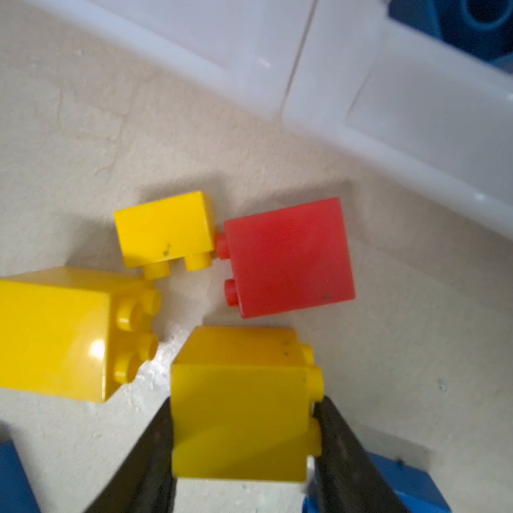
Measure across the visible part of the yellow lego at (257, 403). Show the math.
Actual size ≈ 3.9 cm
Edges: (172, 401), (313, 405)
Size in the image = √((313 - 172)² + (405 - 401)²) = 141 px
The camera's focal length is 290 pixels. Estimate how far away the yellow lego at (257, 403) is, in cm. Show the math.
Depth = focal length × actual size / size in the image = 290 × 3.9 / 141 = 8.0 cm
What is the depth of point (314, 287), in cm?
9.5
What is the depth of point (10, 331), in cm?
8.8
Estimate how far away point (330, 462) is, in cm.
7.7
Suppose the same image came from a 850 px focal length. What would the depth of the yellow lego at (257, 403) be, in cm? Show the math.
Depth = focal length × actual size / size in the image = 850 × 3.9 / 141 = 23.5 cm
